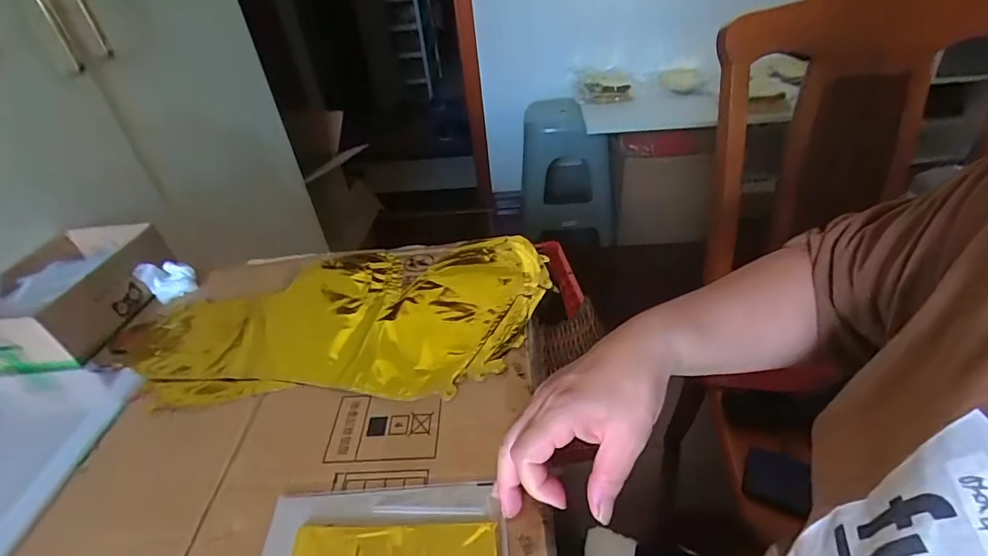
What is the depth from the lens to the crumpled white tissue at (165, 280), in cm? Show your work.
Opposite edges: (134, 276), (196, 276)
True span across the view ≈ 7.7 cm
Span in the image = 196 - 134 = 62 px
Focal length ≈ 470 px
Distance from the camera = focal length × true span / span in the image = 470 × 7.7 / 62 = 58.4 cm
